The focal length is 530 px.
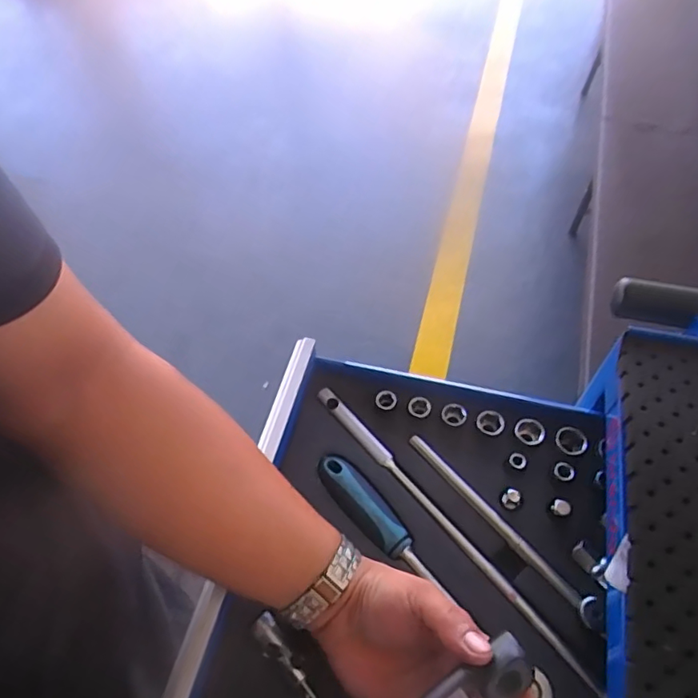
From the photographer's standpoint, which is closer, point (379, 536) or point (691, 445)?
point (691, 445)

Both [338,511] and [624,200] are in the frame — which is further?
[624,200]

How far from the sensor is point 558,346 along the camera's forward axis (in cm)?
165.7

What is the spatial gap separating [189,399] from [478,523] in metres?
0.255

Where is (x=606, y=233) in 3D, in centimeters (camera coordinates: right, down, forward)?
(77.5, -34.8, 161.5)

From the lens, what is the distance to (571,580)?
1.371 feet

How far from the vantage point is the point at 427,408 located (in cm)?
49.0

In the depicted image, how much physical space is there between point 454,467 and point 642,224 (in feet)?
4.588

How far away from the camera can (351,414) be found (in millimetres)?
502

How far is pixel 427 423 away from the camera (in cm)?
48.6

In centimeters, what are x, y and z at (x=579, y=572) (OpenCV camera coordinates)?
(18.1, 17.6, 42.2)

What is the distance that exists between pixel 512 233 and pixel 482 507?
160.4 centimetres

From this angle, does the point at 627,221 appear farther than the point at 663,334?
Yes

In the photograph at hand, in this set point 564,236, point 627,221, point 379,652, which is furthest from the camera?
point 564,236

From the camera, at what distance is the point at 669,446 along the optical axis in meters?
0.376

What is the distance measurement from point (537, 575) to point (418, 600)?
0.428 ft

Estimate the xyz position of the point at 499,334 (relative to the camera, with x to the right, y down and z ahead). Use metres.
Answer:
(0.485, -0.045, 1.719)

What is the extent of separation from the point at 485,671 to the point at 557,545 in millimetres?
158

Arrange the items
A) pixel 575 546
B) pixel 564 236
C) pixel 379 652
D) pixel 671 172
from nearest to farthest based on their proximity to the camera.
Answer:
pixel 379 652 → pixel 575 546 → pixel 671 172 → pixel 564 236

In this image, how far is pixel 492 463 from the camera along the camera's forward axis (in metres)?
0.465

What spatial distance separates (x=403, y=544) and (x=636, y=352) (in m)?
0.244

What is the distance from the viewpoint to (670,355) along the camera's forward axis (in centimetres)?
42.9

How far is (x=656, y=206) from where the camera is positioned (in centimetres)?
149.8
